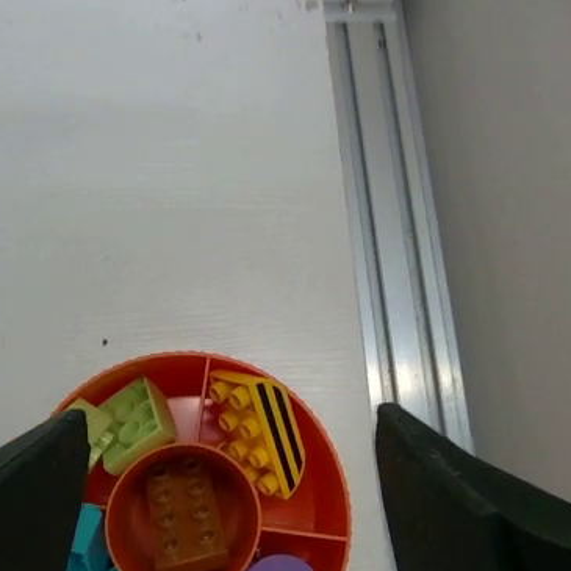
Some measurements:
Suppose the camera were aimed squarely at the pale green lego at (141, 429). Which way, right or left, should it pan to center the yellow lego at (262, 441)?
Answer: Right.
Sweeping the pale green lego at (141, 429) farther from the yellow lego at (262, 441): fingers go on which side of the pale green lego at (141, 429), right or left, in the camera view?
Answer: Right.
